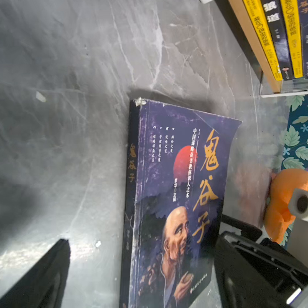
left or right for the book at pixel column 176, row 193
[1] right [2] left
1

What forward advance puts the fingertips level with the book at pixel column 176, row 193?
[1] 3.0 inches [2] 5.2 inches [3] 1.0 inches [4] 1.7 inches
1

